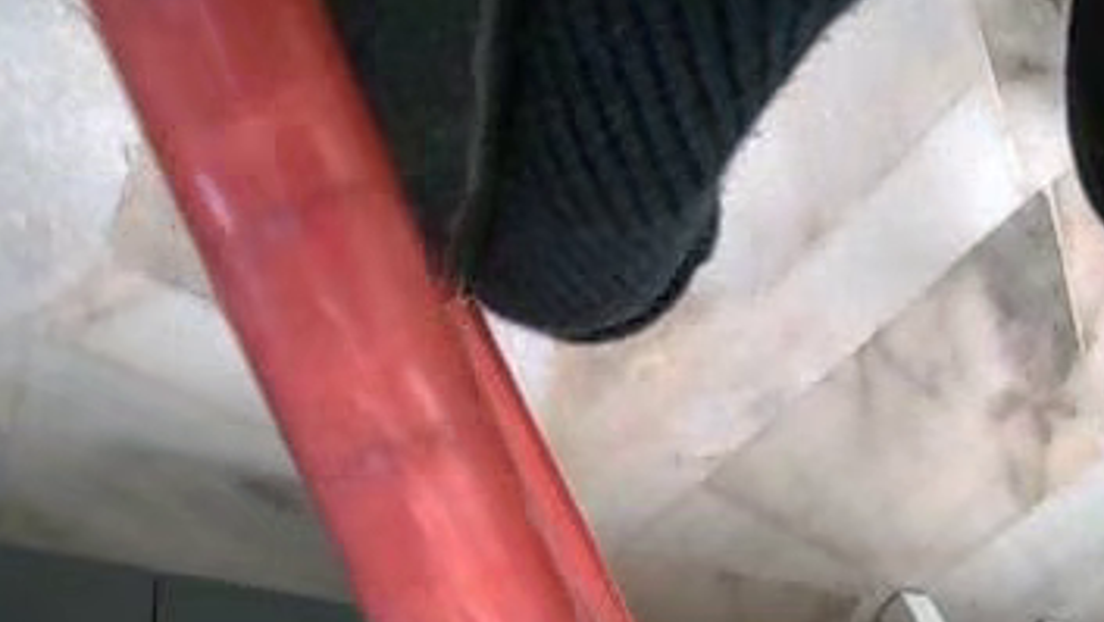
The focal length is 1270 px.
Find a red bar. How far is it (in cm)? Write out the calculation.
Position in the image: (361, 420)
Endpoints: (258, 379), (446, 288)
Size in pixels = sqrt((446 - 258)^2 + (379 - 288)^2) = 209 px
Actual size: about 1.0 cm
Depth = focal length * actual size / size in pixels = 1270 * 1.0 / 209 = 6.1 cm
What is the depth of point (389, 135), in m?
0.066
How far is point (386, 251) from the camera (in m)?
0.061
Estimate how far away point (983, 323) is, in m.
0.914
